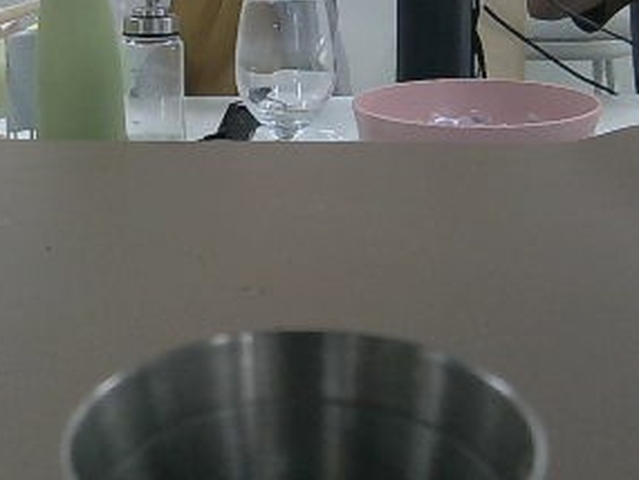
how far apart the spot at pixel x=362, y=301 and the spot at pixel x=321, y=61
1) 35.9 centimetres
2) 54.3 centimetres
1
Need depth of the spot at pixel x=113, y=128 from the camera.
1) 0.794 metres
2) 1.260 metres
1
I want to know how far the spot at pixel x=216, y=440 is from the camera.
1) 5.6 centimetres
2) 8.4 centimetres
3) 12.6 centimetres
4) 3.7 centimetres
3
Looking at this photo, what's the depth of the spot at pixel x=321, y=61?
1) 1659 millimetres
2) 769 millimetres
2
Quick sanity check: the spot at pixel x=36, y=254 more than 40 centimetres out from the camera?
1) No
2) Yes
2
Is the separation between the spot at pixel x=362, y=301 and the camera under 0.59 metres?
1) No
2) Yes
2
